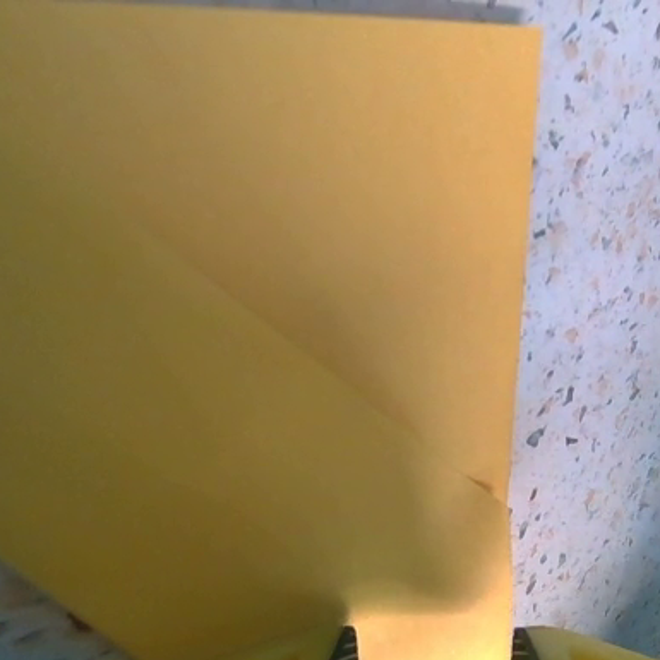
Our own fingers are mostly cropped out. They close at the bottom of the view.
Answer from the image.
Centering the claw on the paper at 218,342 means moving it 2.1 centimetres to the left and 5.0 centimetres up.
